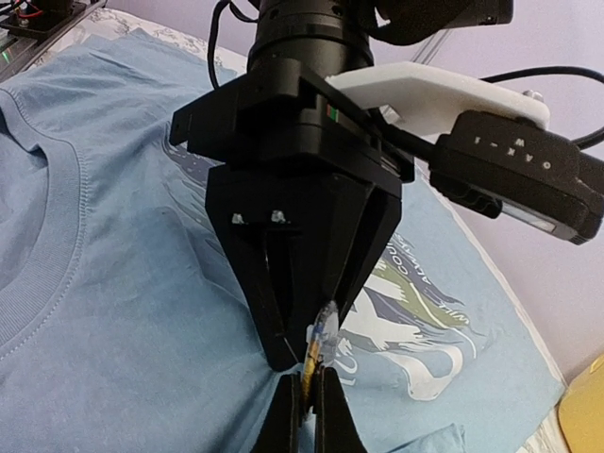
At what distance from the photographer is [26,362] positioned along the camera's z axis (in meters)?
0.085

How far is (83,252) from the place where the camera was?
0.131m

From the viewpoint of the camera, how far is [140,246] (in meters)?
0.153

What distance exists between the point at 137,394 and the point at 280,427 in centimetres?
7.3

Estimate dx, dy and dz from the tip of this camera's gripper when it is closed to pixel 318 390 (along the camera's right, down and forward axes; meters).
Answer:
(0.006, -0.006, -0.011)

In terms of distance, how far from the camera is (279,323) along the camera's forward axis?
0.420ft

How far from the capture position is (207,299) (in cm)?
15.5

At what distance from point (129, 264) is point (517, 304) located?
567 mm

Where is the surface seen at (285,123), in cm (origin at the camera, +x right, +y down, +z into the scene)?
(-0.3, -3.0, 9.4)

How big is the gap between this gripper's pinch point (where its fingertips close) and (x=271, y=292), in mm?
46

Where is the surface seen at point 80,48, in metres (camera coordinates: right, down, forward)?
(-0.213, -0.174, 0.242)

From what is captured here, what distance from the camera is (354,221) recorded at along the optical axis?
10.7 centimetres

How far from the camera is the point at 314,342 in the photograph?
96 millimetres

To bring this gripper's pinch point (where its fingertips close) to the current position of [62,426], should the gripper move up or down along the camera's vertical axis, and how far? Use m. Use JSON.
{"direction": "down", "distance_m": 0.020}

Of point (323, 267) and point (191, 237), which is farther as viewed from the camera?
point (191, 237)

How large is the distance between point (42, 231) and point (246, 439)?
131mm

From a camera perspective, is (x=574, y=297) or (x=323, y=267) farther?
(x=574, y=297)

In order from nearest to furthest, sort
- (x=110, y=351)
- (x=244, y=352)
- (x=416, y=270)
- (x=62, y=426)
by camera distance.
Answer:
(x=62, y=426)
(x=110, y=351)
(x=244, y=352)
(x=416, y=270)

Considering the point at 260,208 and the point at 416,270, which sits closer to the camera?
the point at 260,208

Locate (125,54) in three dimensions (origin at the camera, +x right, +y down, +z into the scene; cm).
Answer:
(-19.4, -19.5, 30.4)

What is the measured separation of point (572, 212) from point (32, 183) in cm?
22.0

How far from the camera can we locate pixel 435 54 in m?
0.734

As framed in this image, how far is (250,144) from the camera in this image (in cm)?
10.6

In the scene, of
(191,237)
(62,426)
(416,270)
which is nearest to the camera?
(62,426)

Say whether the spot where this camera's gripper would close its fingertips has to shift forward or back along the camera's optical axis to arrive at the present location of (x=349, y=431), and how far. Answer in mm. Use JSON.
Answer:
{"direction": "back", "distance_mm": 31}

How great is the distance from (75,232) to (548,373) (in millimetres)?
553

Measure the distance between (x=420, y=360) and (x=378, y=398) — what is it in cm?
5.1
